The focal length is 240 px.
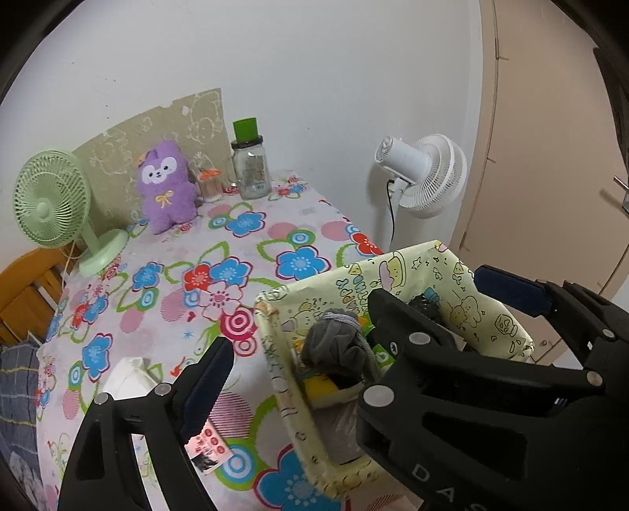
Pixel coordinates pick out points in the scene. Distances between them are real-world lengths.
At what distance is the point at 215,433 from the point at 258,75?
2.328ft

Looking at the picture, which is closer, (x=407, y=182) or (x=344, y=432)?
(x=344, y=432)

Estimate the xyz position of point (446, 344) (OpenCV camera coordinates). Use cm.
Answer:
(4.2, 2.3, 6.8)

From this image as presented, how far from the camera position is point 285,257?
0.374m

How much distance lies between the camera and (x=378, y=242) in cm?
103.1

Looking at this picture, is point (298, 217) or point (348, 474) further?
point (298, 217)

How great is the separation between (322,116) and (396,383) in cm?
71.6

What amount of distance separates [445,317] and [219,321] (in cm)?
27.1

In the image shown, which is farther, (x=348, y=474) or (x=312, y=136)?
(x=312, y=136)

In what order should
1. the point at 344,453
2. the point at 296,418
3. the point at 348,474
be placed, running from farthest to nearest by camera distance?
1. the point at 344,453
2. the point at 296,418
3. the point at 348,474

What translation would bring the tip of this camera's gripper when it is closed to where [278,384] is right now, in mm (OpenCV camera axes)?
(-23, 33, 7)

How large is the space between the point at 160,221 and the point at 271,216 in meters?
0.257

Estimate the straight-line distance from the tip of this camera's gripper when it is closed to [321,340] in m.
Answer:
0.057

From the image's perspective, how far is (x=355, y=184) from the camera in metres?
0.789

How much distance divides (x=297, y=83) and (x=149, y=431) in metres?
0.716

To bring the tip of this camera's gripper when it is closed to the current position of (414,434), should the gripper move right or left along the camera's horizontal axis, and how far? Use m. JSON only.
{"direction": "right", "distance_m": 0.023}

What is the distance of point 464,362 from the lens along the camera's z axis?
57 millimetres

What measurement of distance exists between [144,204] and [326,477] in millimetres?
590

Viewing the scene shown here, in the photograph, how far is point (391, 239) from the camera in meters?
0.818

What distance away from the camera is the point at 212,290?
13.04 inches

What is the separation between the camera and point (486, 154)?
31.10 inches

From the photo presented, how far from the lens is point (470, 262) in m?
1.135

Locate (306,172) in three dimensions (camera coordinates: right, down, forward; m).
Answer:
(-0.032, -0.311, 0.690)

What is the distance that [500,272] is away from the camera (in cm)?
11.5

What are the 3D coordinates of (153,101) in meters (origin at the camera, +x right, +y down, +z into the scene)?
(-0.394, -0.418, 0.368)

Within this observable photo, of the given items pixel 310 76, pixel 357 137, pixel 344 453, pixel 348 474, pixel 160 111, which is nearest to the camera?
pixel 348 474

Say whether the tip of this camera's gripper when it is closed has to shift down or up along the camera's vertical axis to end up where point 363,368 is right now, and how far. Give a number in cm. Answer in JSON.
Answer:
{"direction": "down", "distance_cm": 4.0}
